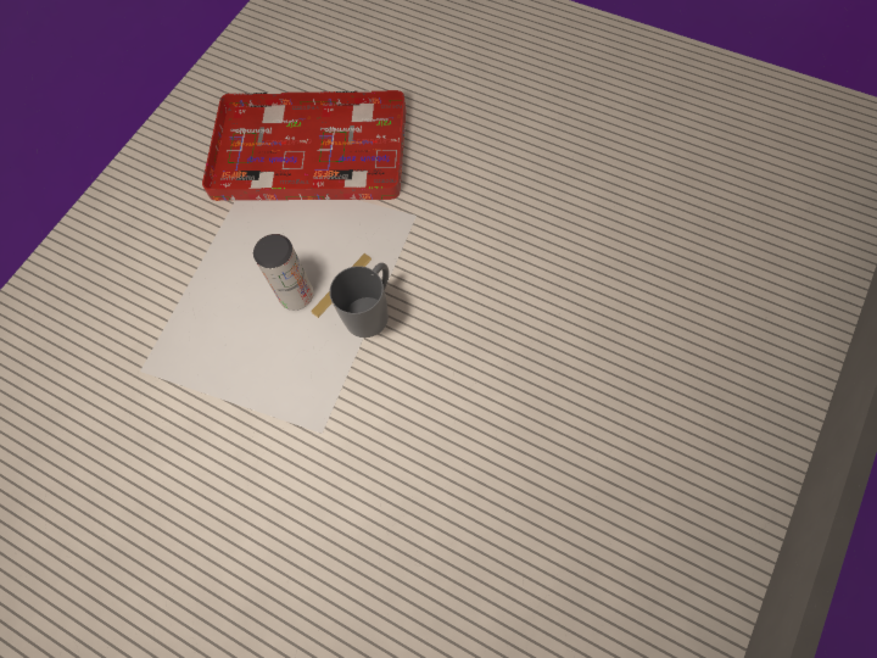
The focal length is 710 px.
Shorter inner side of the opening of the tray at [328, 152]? 19.1 cm.
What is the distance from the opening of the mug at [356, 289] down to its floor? 8.4 cm.
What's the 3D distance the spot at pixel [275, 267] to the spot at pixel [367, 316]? 13.6 cm.
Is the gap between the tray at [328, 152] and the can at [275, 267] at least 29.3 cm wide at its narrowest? No.
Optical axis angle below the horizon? 65°.
